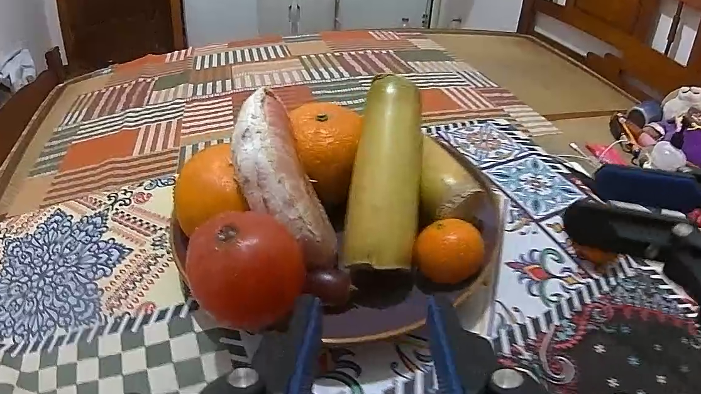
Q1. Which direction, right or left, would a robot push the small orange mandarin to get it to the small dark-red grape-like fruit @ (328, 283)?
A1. left

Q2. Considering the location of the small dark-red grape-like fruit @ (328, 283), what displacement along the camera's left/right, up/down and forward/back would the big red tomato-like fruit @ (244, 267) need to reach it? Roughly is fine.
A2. right: 25mm; down: 13mm; forward: 43mm

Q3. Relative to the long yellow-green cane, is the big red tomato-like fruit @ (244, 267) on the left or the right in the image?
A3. left

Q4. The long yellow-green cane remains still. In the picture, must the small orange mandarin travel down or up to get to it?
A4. up

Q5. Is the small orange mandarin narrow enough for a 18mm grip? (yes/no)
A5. no

